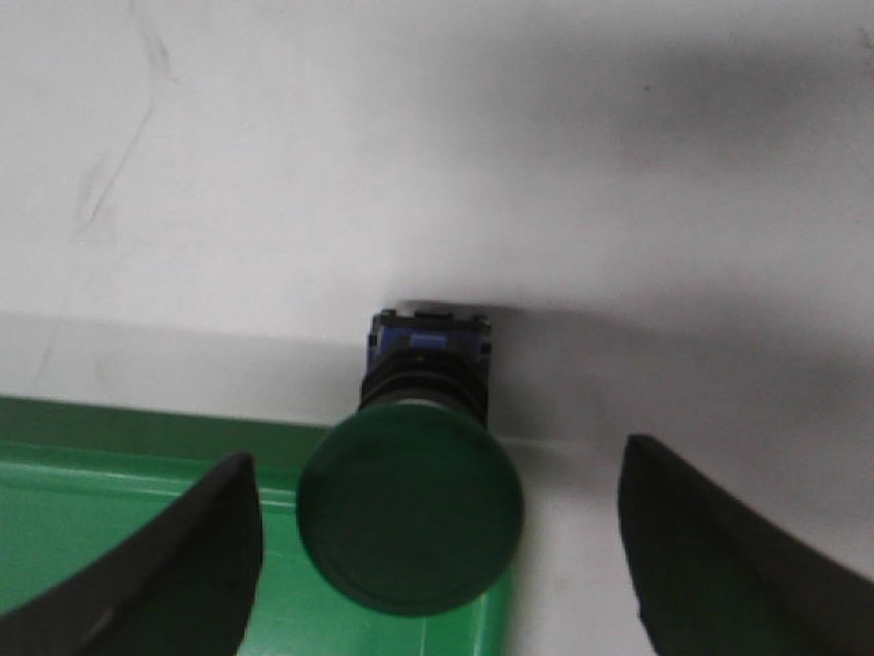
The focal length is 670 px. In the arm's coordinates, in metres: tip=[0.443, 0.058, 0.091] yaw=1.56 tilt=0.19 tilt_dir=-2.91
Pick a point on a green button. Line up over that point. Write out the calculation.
Green button: pixel (411, 492)
Where the gripper would land: (449, 496)
Gap right in the picture ≈ -0.006 m
Gap up in the picture ≈ 0.002 m
Picture right, in the arm's axes = (cos(yaw), sin(yaw)) = (cos(1.56), sin(1.56)) = (0.011, 1.000)
Picture up, in the arm's axes = (-sin(yaw), cos(yaw)) = (-1.000, 0.011)
Move = gap right × picture right + gap up × picture up = -0.006 × (0.011, 1.000) + 0.002 × (-1.000, 0.011) = (-0.002, -0.006) m
New position = tip + move = (0.443, 0.058) + (-0.002, -0.006) = (0.441, 0.052) m
Distance to move = √((-0.002)² + (-0.006)²) = 0.006 m
Lined up before moving (within 0.02 m)? 0.006 < 0.02, so yes
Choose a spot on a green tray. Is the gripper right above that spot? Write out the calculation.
Green tray: pixel (89, 472)
Where the gripper would land: (449, 496)
Gap right in the picture ≈ -0.090 m
Gap up in the picture ≈ -0.014 m (measured parallel to the ground, though from here the point appears above the landing spot)
Picture right, in the arm's axes = (cos(yaw), sin(yaw)) = (cos(1.56), sin(1.56)) = (0.011, 1.000)
Picture up, in the arm's axes = (-sin(yaw), cos(yaw)) = (-1.000, 0.011)
Move = gap right × picture right + gap up × picture up = -0.090 × (0.011, 1.000) + (-0.014) × (-1.000, 0.011) = (0.013, -0.090) m
New position = tip + move = (0.443, 0.058) + (0.013, -0.090) = (0.456, -0.032) m
Distance to move = √(0.013² + (-0.090)²) = 0.091 m
Lined up (within 0.02 m)? 0.091 ≥ 0.02, so no
